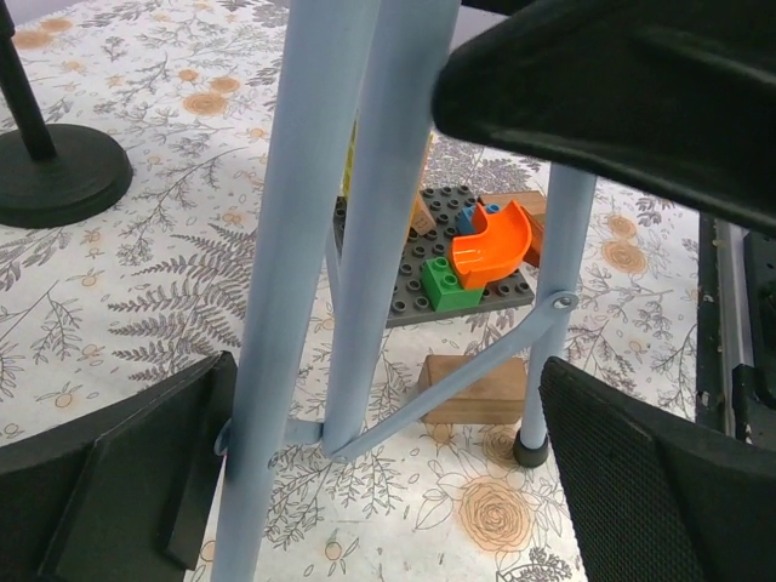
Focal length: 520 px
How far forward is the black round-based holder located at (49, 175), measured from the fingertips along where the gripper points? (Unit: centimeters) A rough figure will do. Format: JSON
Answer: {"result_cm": 22}
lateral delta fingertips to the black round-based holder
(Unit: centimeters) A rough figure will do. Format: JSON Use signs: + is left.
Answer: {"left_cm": 24}
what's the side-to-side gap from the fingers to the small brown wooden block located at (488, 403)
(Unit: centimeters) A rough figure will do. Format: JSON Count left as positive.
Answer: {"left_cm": -6}
